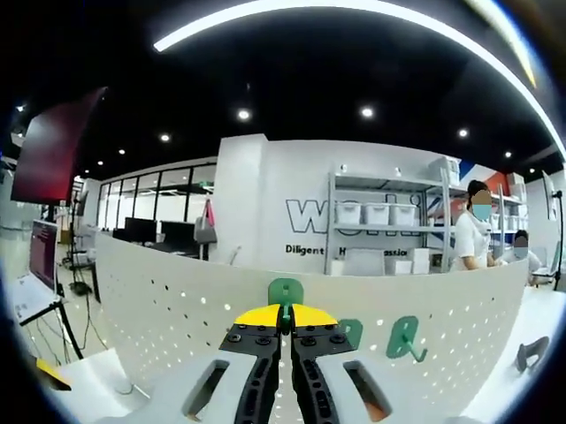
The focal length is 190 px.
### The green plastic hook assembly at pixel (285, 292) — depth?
Approximately 0.12 m

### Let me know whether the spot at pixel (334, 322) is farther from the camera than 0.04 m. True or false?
True

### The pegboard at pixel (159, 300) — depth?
Approximately 0.16 m

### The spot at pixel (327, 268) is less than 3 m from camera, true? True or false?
True

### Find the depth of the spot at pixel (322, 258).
Approximately 2.46 m

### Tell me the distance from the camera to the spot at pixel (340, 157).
Approximately 2.57 m

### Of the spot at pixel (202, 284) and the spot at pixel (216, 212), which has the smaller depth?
The spot at pixel (202, 284)

